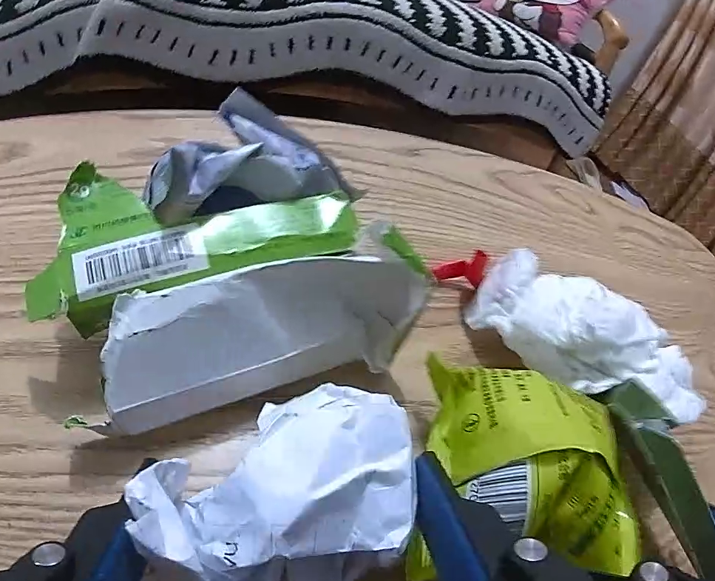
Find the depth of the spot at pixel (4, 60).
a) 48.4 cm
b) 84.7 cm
a)
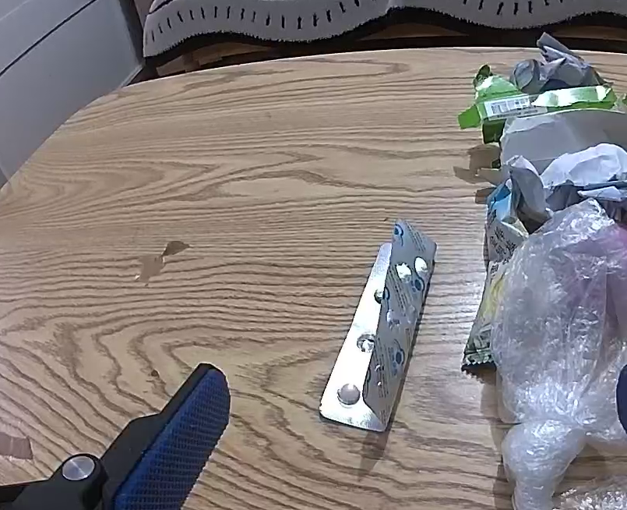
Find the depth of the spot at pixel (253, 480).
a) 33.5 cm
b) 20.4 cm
b)
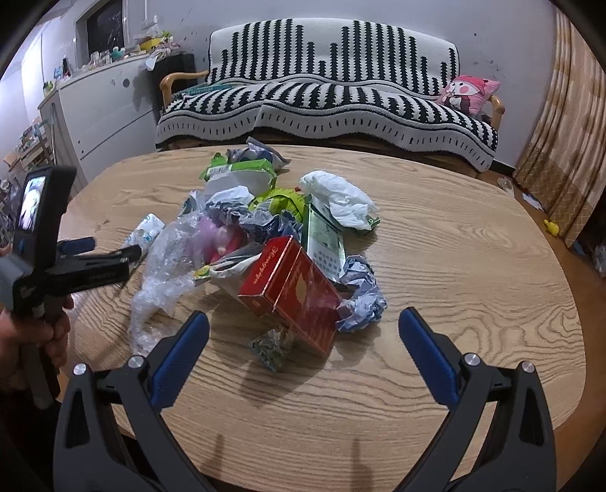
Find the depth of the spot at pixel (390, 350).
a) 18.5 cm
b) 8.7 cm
a)
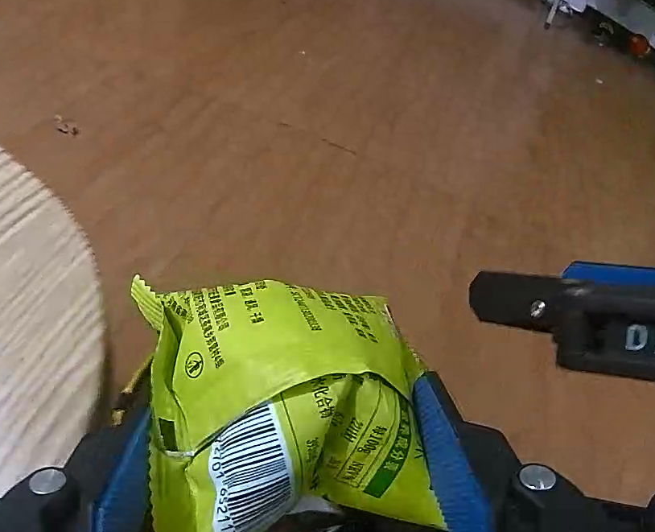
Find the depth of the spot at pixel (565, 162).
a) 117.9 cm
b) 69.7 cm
a)
